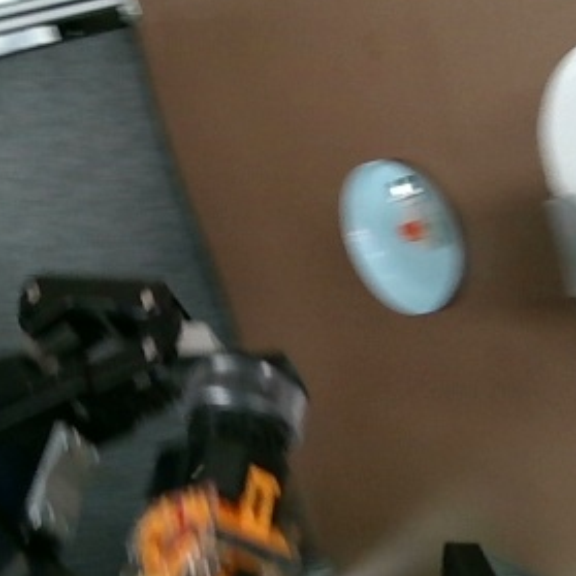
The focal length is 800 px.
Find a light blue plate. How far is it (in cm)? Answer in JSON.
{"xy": [399, 226], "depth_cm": 89.2}
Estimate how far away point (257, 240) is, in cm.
129.5
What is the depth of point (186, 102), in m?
1.345
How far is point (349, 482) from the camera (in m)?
1.306
